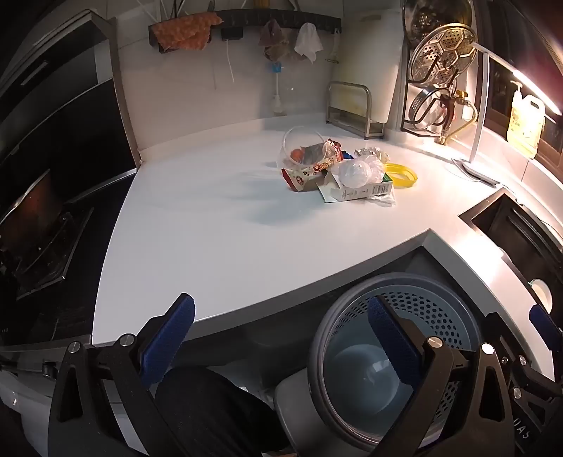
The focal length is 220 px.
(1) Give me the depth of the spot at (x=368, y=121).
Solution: 20.6 inches
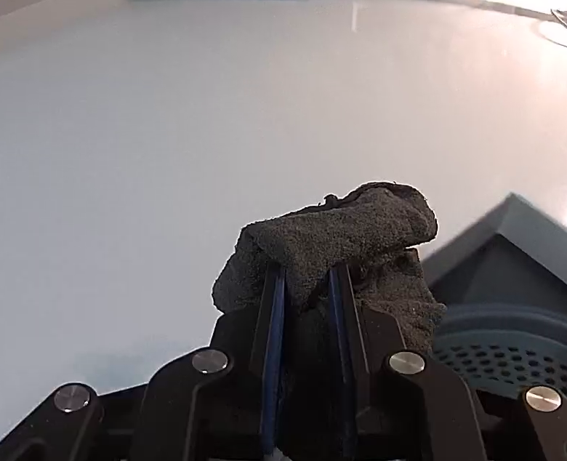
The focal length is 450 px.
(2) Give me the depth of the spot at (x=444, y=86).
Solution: 13.7 inches
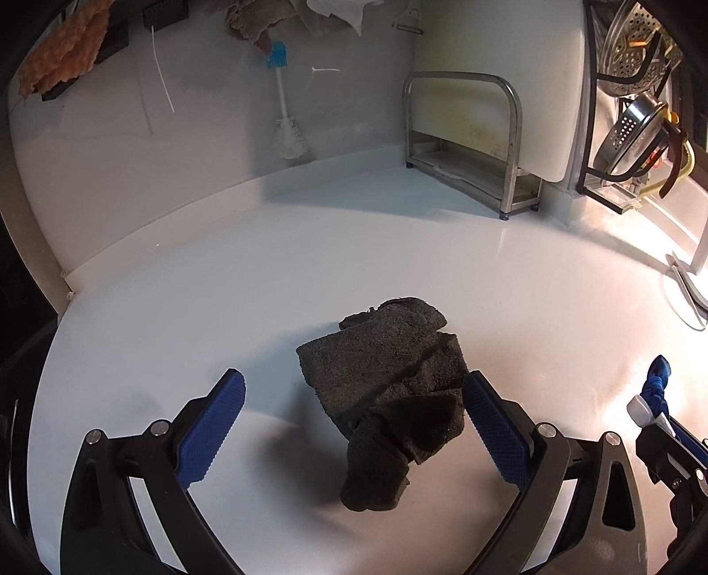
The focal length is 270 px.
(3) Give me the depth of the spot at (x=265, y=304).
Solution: 8.6 inches
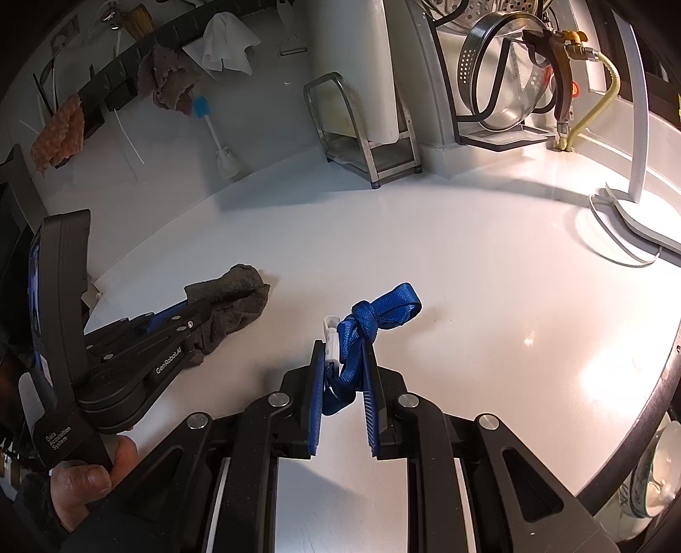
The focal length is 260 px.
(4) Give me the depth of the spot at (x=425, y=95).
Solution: 9.7 inches
